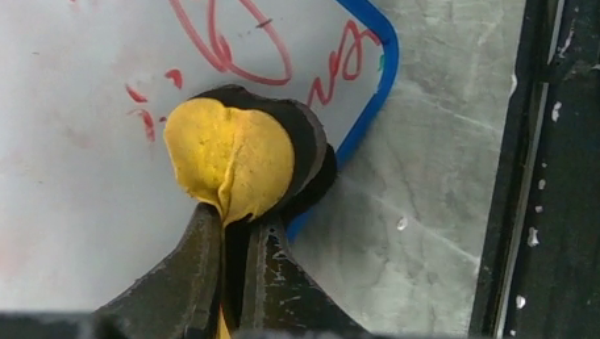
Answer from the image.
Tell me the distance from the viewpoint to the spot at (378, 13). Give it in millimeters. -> 164 mm
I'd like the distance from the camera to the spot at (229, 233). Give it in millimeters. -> 120 mm
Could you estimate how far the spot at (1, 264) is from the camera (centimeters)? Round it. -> 14 cm
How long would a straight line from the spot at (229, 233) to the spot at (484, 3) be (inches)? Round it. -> 4 in
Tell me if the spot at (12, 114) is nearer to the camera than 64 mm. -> no
